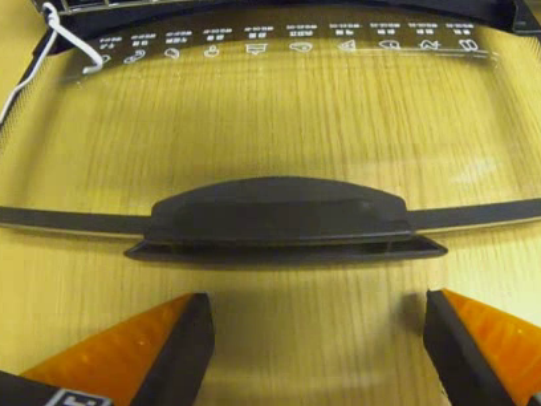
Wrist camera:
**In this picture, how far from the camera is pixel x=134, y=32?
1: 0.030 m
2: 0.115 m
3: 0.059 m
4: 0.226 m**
4

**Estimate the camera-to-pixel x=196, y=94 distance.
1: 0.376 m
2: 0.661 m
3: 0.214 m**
3

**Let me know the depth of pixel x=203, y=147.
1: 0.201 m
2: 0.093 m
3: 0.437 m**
1

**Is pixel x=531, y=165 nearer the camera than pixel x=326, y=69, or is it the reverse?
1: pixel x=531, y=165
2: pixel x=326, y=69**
1

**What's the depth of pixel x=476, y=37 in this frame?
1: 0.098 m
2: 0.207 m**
2

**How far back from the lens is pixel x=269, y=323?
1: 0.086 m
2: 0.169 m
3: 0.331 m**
2

